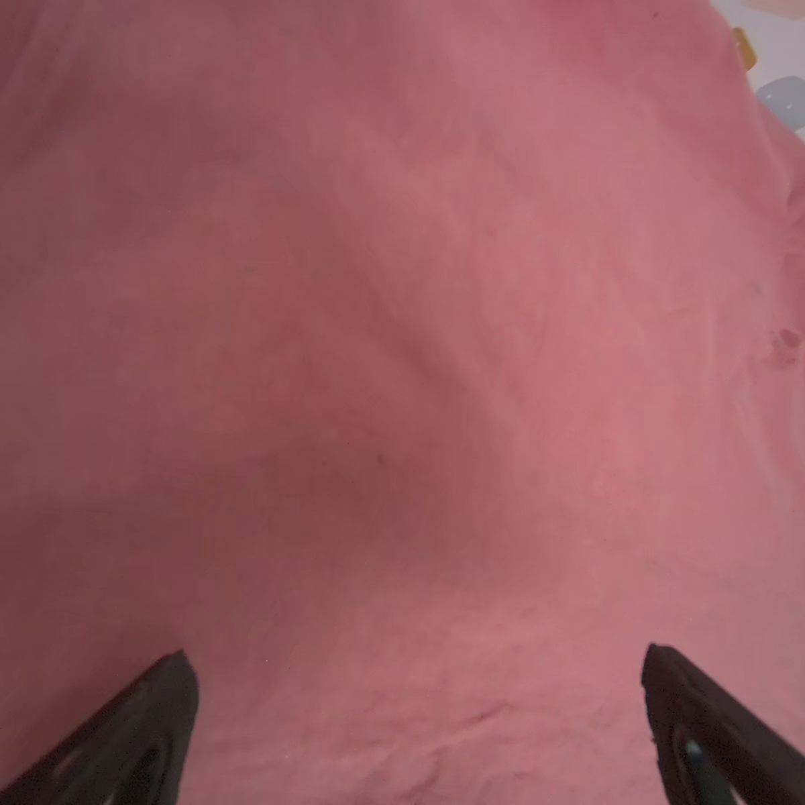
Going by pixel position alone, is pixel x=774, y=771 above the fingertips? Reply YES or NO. NO
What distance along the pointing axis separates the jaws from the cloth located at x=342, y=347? 2.7 inches
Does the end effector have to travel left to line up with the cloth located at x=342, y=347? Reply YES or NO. YES
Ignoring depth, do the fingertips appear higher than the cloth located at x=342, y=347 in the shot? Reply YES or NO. NO
